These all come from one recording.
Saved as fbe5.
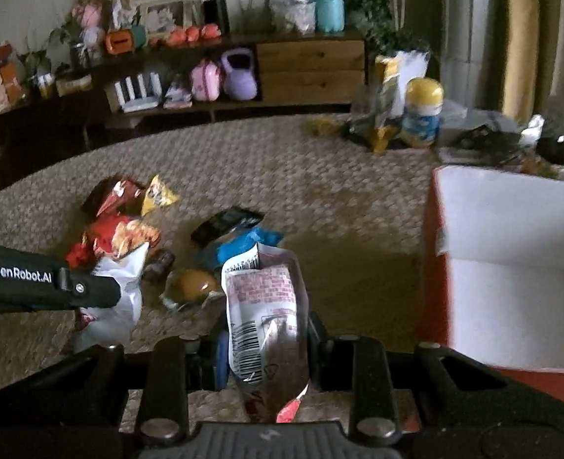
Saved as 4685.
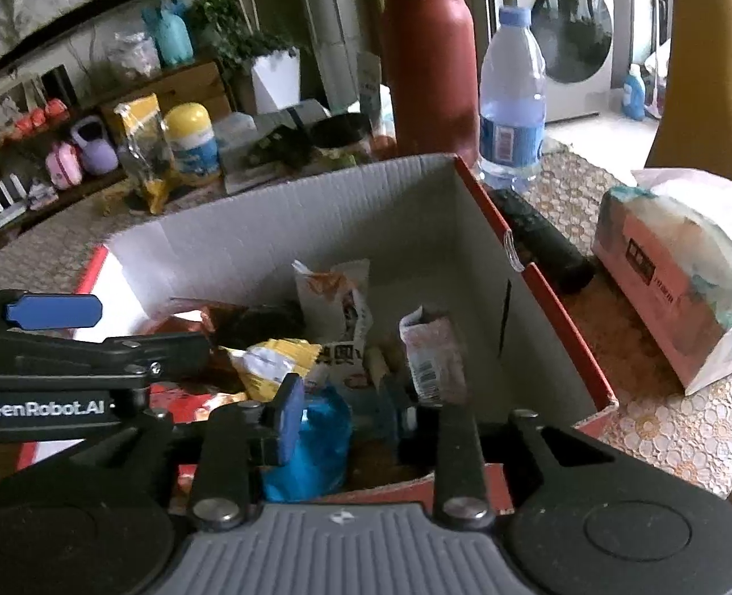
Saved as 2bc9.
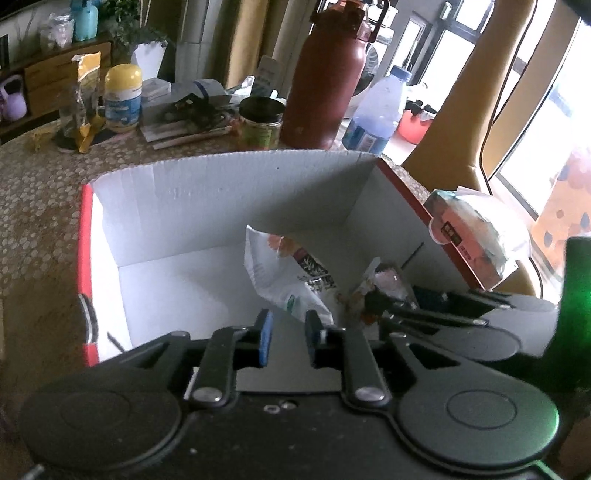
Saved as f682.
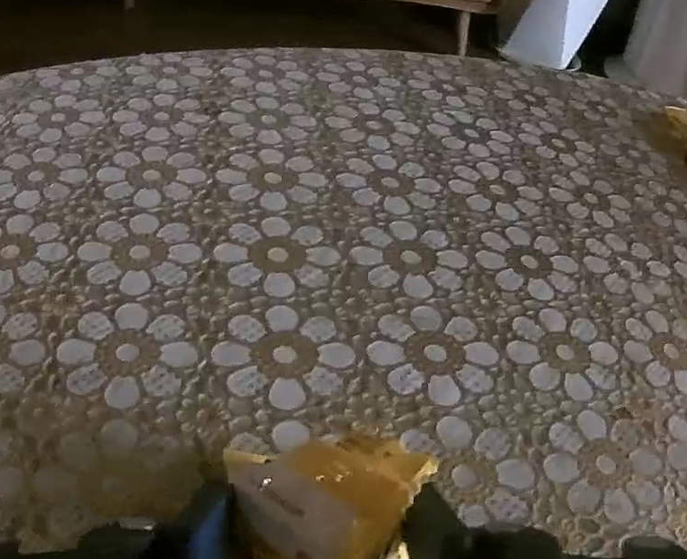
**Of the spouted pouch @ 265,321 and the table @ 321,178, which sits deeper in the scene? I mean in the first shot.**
The table is further.

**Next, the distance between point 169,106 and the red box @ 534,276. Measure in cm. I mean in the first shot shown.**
approx 180.9 centimetres

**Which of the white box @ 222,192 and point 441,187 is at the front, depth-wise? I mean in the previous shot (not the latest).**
the white box @ 222,192

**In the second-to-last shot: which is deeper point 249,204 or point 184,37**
point 184,37

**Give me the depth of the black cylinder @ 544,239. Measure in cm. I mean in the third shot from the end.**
33.2 centimetres or so.

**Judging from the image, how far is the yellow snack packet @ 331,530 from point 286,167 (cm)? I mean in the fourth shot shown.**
Looks like 17.9 centimetres.

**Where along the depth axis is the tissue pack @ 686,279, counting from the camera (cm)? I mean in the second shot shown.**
Around 21.5 centimetres.

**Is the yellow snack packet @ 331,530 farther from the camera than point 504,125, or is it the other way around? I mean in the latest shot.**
Point 504,125 is deeper.

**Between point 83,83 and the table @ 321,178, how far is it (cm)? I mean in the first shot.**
Approximately 184.6 centimetres.

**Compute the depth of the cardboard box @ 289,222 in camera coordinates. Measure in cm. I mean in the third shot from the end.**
29.9 centimetres.

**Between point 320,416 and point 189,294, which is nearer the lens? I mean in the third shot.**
Point 320,416 is closer.

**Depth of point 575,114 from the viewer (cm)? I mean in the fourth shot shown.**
Its depth is about 35.9 centimetres.

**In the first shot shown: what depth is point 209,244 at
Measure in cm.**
Its depth is about 36.8 centimetres.

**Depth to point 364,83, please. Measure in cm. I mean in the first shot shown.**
About 161.6 centimetres from the camera.

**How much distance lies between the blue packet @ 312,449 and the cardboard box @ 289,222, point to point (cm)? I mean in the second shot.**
I'd say 16.4 centimetres.

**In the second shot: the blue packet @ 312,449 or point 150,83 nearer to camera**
The blue packet @ 312,449 is closer.

